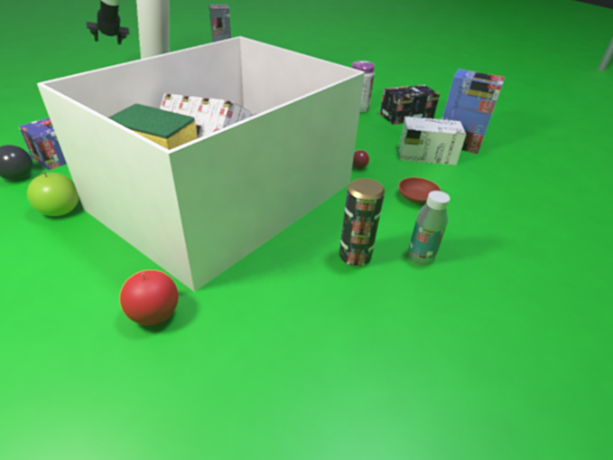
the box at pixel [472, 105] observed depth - 914 millimeters
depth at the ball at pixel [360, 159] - 859 millimeters
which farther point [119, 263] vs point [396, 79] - Point [396, 79]
